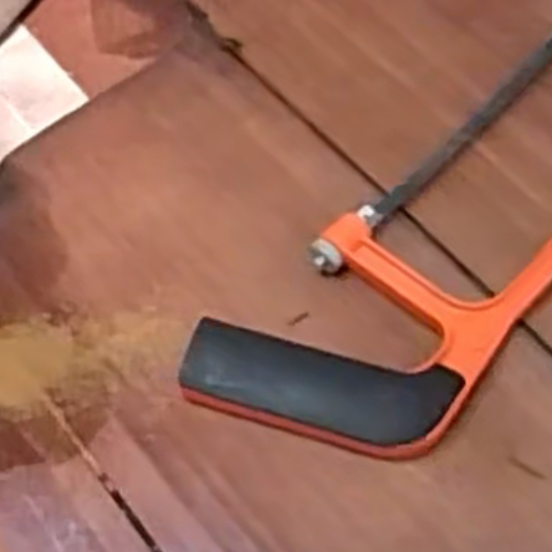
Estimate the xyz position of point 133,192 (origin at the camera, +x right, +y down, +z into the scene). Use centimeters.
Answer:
(-5.8, -3.4, 44.9)

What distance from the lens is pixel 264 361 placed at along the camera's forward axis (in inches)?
15.36

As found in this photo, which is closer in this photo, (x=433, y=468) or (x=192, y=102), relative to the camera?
(x=433, y=468)

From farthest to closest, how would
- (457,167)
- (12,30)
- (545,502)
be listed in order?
1. (12,30)
2. (457,167)
3. (545,502)

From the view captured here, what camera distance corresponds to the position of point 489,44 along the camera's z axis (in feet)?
1.552

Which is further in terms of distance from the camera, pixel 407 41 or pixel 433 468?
pixel 407 41

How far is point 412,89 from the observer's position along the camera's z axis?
1.524 feet

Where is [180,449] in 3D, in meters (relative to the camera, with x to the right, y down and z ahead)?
(-0.034, 0.061, 0.396)

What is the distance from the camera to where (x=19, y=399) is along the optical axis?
0.411 metres

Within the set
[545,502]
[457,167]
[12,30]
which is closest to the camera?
[545,502]

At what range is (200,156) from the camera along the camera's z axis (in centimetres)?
45.4

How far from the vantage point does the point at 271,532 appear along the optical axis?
1.253 feet

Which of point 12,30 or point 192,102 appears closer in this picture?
point 192,102

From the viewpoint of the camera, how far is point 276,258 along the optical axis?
1.415 feet

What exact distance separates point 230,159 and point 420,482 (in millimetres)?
152

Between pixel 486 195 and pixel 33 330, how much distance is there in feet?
0.605

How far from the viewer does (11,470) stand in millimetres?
398

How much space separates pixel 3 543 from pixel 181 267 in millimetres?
120

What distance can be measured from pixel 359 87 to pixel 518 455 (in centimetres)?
17.1

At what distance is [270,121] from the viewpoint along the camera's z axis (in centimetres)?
46.5

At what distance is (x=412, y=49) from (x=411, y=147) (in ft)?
0.188

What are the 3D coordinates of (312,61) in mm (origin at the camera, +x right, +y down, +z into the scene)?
(16, -95, 481)

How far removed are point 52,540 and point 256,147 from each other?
0.571 ft
